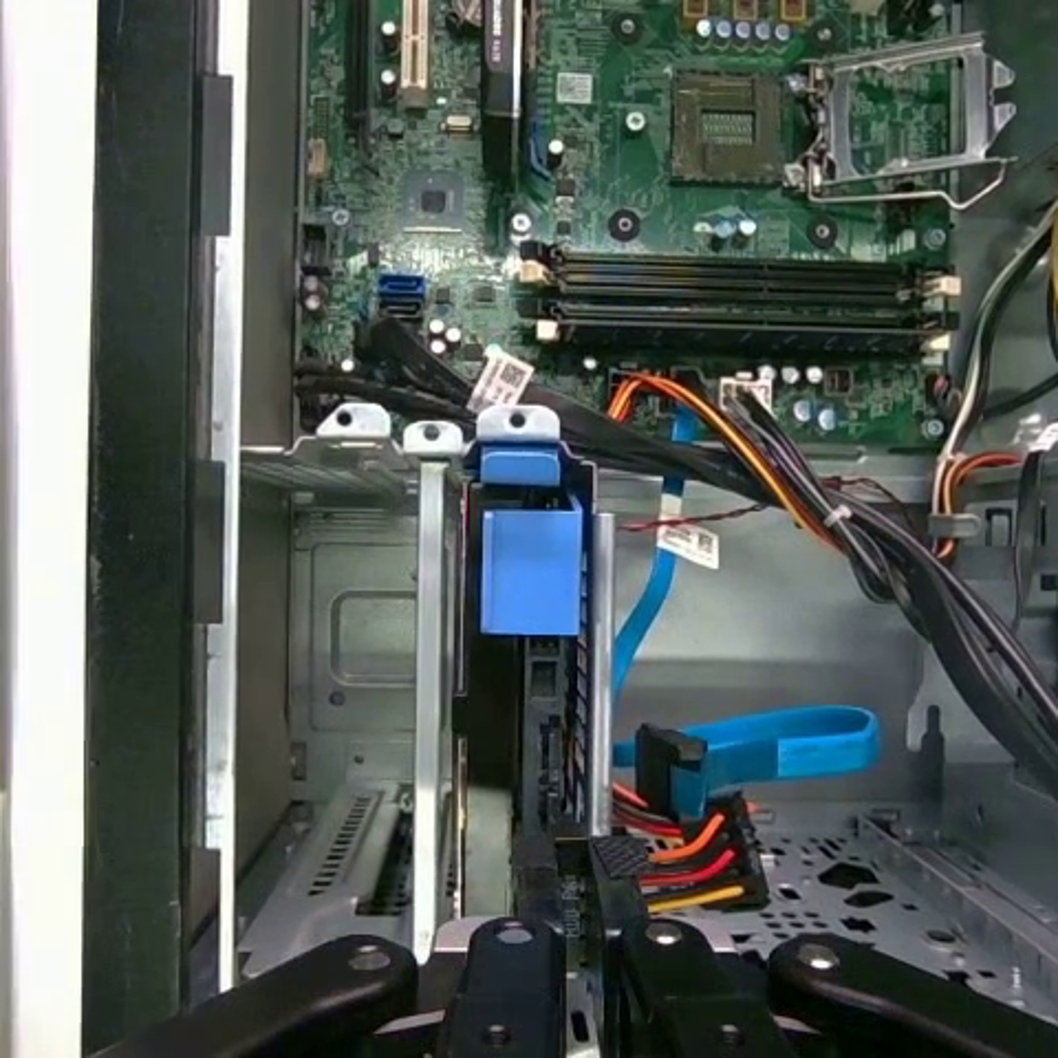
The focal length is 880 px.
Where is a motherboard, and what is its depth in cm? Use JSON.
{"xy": [563, 186], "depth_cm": 32.8}
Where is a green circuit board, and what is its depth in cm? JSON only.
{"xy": [402, 192], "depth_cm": 32.5}
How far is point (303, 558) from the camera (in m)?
0.335
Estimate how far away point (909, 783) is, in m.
0.350
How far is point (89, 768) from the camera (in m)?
0.165
